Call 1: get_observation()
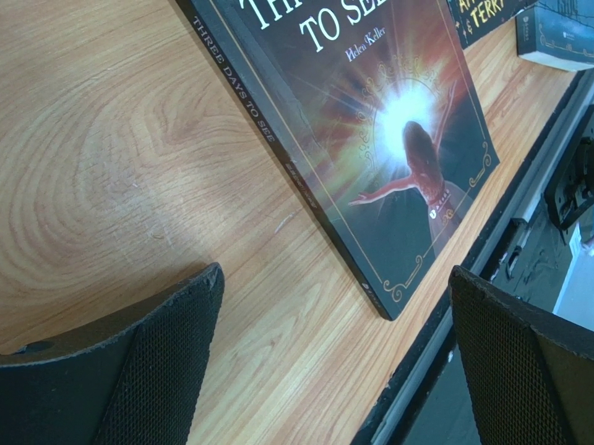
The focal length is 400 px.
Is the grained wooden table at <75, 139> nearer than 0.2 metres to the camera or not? yes
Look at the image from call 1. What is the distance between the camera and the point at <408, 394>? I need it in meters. 0.241 metres
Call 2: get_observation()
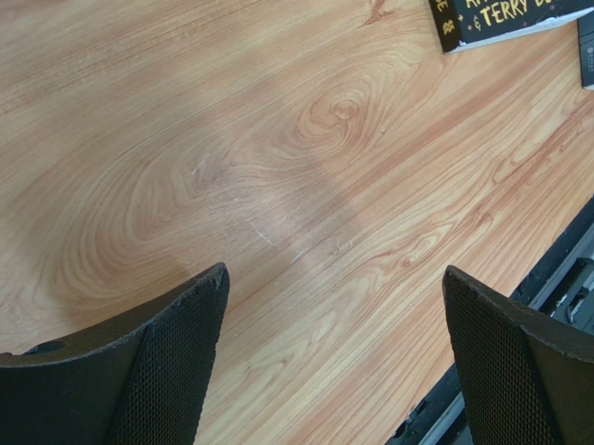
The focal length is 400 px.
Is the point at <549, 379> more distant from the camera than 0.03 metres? yes
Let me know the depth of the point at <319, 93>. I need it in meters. 0.206 metres
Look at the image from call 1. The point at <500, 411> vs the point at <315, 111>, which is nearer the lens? the point at <500, 411>
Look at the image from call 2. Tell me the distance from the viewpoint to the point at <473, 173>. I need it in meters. 0.251 metres
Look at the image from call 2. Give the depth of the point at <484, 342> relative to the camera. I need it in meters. 0.103 metres
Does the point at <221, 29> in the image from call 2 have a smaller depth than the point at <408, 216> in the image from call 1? yes
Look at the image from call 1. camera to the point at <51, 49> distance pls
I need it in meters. 0.123 metres
